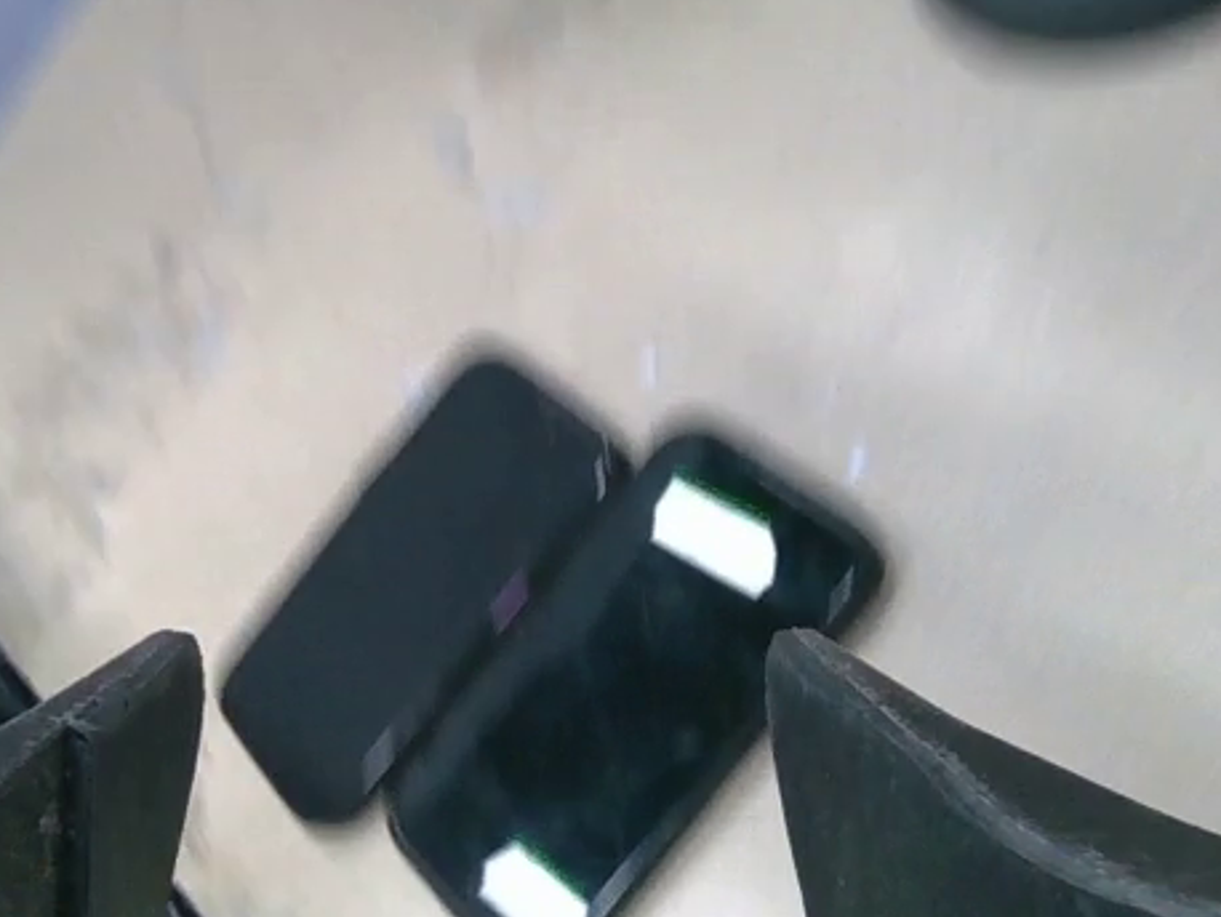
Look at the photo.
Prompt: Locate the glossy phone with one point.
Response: (x=633, y=691)

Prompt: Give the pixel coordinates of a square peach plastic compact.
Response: Not in view

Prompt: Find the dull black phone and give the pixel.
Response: (x=417, y=590)

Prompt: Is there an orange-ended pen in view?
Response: No

